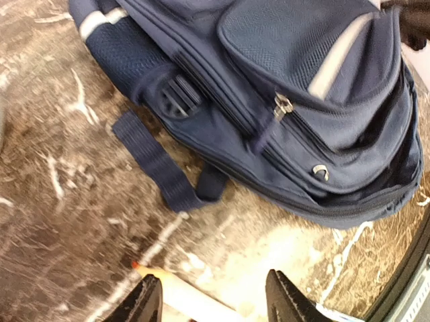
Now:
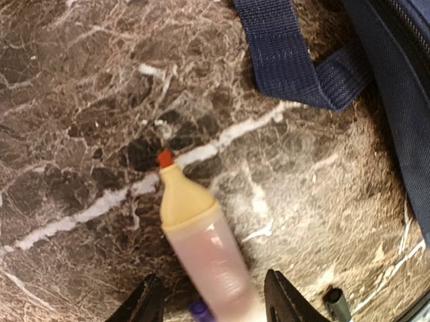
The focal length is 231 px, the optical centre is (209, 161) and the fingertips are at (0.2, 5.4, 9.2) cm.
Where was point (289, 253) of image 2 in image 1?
[231, 281]
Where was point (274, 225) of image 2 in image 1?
[211, 269]
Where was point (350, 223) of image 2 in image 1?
[266, 247]
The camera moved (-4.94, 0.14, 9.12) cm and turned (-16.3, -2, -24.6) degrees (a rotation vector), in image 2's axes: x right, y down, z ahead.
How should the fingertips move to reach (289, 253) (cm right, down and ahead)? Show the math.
Match in image 1: (231, 281)
Lens distortion: too large to triangulate
Depth by eye ≈ 10.8 cm
Right of the camera ≈ 4.2 cm
Down from the camera ≈ 4.7 cm
Offset = (right, down, depth) − fingertips = (4.2, 4.7, 10.8) − (0.2, 5.4, 9.2) = (4.0, -0.7, 1.6) cm
Between the fingers? no
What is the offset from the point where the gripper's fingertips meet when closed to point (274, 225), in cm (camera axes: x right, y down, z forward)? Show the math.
Match in image 1: (211, 269)
Lens distortion: too large to triangulate
Depth by eye ≈ 10.4 cm
Right of the camera ≈ 3.1 cm
Down from the camera ≈ 3.0 cm
Offset = (right, down, depth) − fingertips = (3.1, 3.0, 10.4) − (0.2, 5.4, 9.2) = (2.9, -2.4, 1.2) cm
Between the fingers? no
